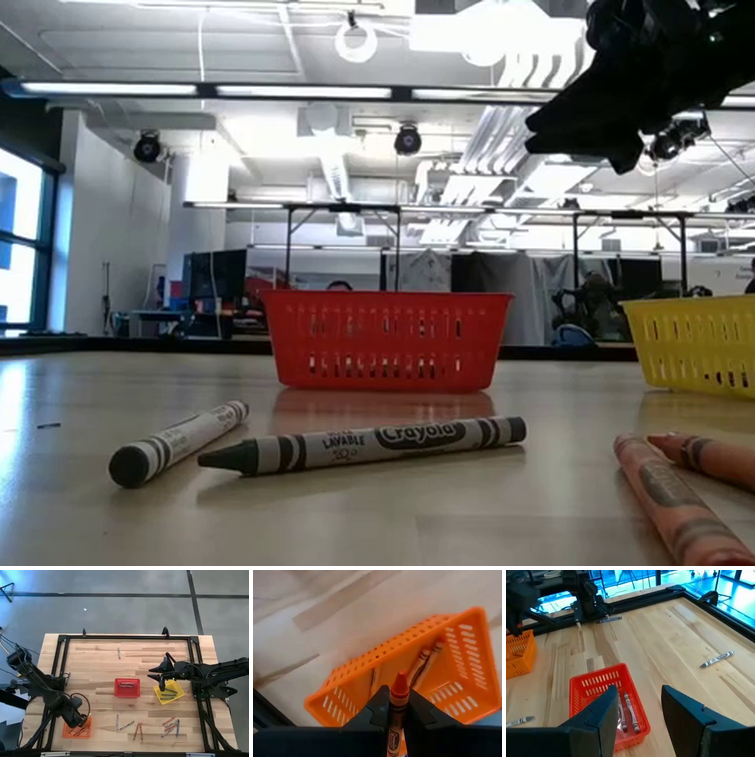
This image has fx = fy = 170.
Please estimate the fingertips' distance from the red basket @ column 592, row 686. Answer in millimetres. about 248 millimeters
